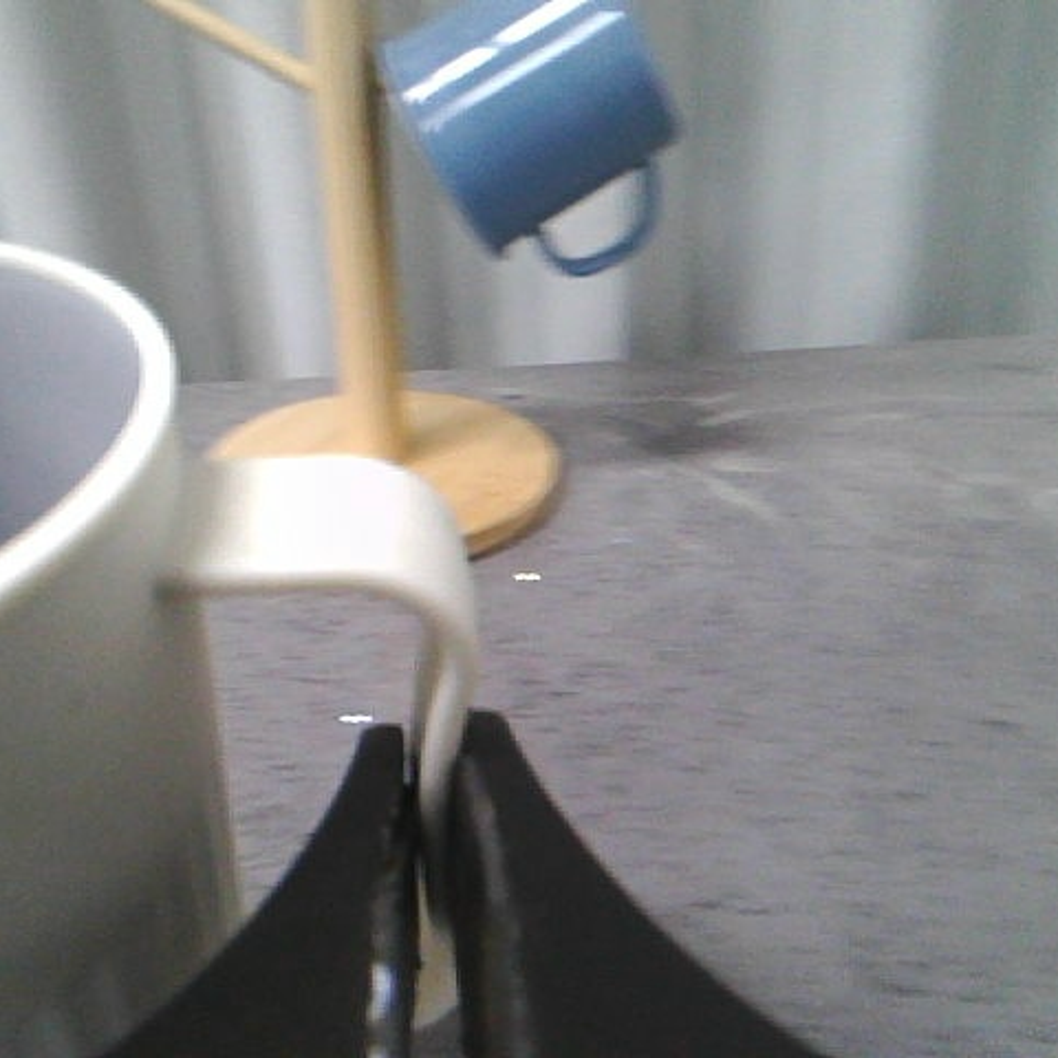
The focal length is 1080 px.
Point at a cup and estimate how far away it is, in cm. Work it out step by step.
Location: (532, 100)
Endpoints: (441, 182), (657, 74)
Apparent span = √((657 - 441)² + (182 - 74)²) = 241 px
Real span ≈ 6.5 cm
Distance from the camera = focal length · real span / apparent span = 1080 · 6.5 / 241 = 29.1 cm
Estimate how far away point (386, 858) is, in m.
0.085
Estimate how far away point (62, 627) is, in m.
0.072
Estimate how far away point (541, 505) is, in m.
0.371
